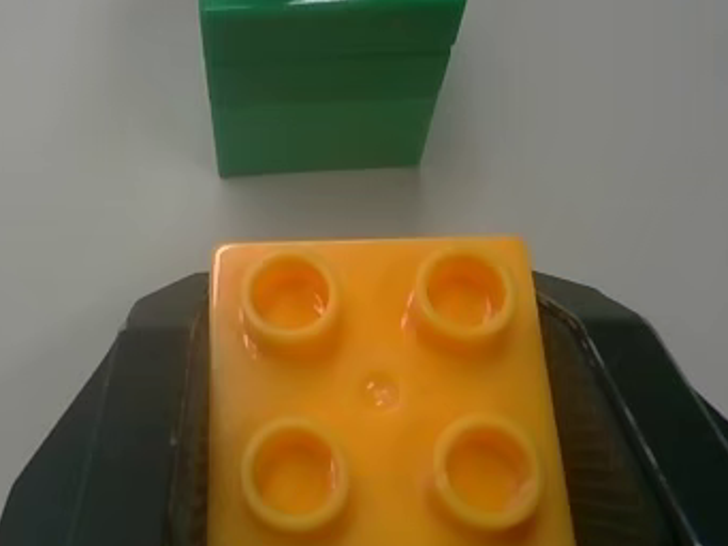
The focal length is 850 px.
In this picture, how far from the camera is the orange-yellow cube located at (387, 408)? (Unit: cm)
About 8.0 centimetres
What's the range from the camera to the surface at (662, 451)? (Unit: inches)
About 2.7 inches
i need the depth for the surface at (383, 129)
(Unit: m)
About 0.117 metres
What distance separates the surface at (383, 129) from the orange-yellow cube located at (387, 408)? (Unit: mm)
About 49 millimetres
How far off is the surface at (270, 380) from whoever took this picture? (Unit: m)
About 0.080 metres
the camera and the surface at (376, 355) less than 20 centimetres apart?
Yes
